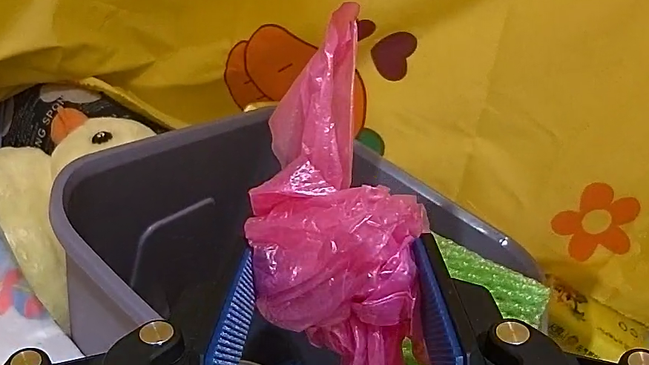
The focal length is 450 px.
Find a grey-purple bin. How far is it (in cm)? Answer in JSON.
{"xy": [145, 216], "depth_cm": 24.3}
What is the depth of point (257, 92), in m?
0.474
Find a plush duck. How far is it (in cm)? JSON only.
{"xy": [13, 176], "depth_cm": 30.7}
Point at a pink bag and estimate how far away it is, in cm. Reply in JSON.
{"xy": [334, 262], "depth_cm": 10.0}
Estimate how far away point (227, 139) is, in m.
0.286
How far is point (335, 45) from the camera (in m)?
0.128
